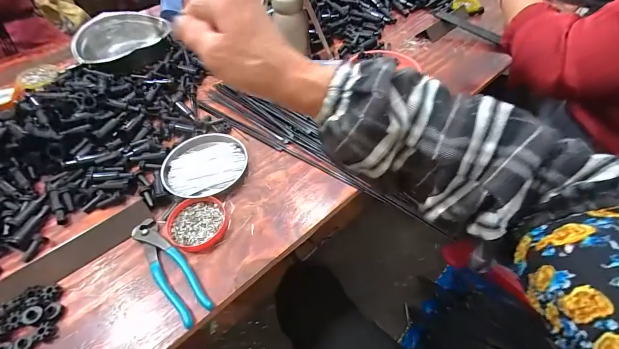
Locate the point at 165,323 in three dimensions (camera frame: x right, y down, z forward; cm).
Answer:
(-17.1, 17.7, 35.7)

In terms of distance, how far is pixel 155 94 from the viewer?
62.0cm

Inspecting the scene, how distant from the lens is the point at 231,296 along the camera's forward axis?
371 millimetres

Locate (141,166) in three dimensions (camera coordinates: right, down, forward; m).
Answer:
(-0.276, -0.012, 0.494)

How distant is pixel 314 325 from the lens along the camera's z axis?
0.557 metres

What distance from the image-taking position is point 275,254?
0.400 m

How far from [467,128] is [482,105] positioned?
2.2cm

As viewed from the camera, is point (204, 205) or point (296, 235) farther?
point (204, 205)

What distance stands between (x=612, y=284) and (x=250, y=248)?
34.9cm

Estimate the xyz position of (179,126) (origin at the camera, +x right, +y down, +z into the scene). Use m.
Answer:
(-0.239, -0.087, 0.553)

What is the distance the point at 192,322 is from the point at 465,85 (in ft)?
2.052

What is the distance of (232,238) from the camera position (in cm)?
41.9

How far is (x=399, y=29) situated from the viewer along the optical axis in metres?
0.775

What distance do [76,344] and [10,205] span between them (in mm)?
269

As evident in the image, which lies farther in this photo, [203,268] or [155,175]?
[155,175]

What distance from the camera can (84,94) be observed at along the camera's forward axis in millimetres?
579

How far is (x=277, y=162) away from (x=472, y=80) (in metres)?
0.438

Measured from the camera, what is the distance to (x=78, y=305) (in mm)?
376

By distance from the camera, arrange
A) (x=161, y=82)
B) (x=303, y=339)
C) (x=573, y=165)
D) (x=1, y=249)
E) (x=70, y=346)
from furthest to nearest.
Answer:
(x=161, y=82)
(x=303, y=339)
(x=1, y=249)
(x=70, y=346)
(x=573, y=165)

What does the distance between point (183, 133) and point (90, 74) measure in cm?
28.0

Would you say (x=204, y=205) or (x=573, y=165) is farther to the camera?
(x=204, y=205)

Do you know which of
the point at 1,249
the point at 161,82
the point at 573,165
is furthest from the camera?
the point at 161,82

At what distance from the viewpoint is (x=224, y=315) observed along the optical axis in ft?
3.620
